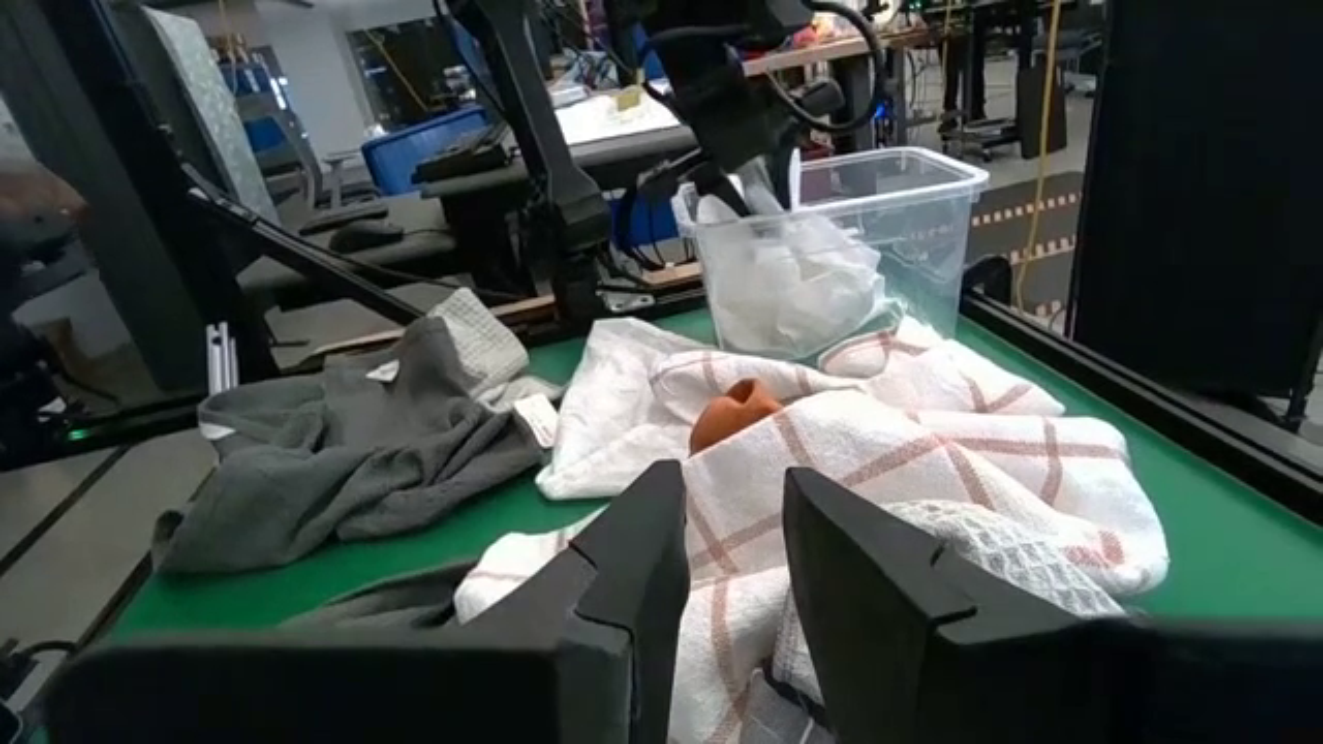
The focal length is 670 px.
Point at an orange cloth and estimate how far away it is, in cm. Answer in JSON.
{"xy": [747, 404], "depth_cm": 31.9}
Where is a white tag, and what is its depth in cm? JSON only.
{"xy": [534, 410], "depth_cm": 57.3}
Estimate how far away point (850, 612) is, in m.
0.077
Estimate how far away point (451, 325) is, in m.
0.656
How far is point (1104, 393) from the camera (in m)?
0.496
